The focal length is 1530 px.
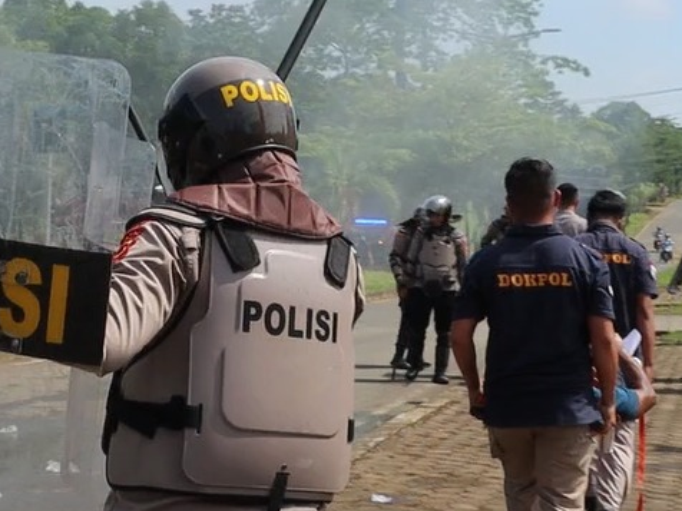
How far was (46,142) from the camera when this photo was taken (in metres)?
3.88

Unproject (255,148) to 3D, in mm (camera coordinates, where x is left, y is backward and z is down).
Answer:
(186, -3333, -235)

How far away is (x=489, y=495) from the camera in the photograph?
907 cm

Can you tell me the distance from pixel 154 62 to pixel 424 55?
10236mm

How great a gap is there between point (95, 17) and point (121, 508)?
119 feet

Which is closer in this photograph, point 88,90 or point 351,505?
point 88,90

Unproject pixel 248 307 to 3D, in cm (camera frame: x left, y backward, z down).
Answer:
(19, -312, 10)

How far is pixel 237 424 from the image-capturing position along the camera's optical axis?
3085 mm

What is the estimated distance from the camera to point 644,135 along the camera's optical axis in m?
62.9

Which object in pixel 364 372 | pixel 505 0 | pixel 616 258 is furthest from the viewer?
pixel 505 0

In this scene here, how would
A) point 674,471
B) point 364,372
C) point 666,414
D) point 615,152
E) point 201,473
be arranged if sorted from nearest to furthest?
point 201,473
point 674,471
point 666,414
point 364,372
point 615,152

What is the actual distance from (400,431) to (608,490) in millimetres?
3922

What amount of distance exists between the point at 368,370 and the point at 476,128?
24.7 m

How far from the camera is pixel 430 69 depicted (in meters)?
40.1

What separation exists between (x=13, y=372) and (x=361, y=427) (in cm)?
825

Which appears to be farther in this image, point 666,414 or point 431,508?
point 666,414

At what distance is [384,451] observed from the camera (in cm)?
1065

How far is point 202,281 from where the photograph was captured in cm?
309

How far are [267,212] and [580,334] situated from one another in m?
2.99

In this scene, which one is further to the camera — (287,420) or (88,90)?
(88,90)

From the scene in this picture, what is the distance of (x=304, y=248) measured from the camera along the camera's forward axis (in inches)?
129

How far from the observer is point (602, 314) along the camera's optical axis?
238 inches

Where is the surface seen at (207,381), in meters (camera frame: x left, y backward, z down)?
(0.27, -3.07, 0.25)
